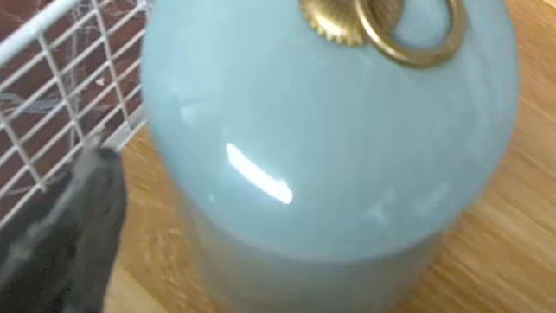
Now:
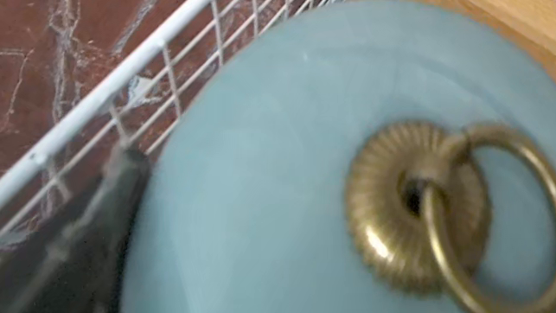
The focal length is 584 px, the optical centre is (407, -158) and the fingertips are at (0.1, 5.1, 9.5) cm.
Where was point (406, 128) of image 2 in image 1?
out of view
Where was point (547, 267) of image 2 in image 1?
[442, 32]
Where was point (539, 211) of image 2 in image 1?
[437, 1]
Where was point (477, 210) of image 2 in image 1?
out of view
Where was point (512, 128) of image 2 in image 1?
out of view
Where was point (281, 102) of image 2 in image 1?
out of view
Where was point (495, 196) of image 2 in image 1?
out of view
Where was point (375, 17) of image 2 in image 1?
out of view
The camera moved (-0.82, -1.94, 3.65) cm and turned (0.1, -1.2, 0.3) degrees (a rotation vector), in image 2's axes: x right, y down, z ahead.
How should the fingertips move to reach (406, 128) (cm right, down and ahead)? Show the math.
In image 1: out of view, so can't triangulate
Depth by eye ≈ 9.0 cm
Right of the camera ≈ 0.0 cm
Down from the camera ≈ 4.1 cm
Offset = (right, down, depth) - fingertips = (0.0, 4.1, 9.0) - (0.1, 5.1, 9.5) = (-0.1, -1.0, -0.5) cm
Is that point where the fingertips would close? maybe
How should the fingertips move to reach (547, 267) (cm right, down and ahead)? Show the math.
In image 1: (442, 32)
Lens distortion: small
Corrected for the turn = (442, 32) rotated by (-0.1, 1.2, -0.3) degrees = (455, 33)
Disparity in y = 33 - 267 = -234 px
Pixels from centre = 33 - (-158) = 191 px
Depth = (focal length · move down - pixels from centre · move ahead) / disparity = (584 · (-1.94) - 191 · 3.65) / (-234) = (-1132.96 - 697.15) / (-234) = -1830.11 / (-234) = 7.8 cm
Right of the camera ≈ 1.9 cm
Down from the camera ≈ 5.3 cm
Offset = (right, down, depth) - fingertips = (1.9, 5.3, 7.8) - (0.1, 5.1, 9.5) = (1.8, 0.2, -1.7) cm
Is that point where the fingertips would close? yes
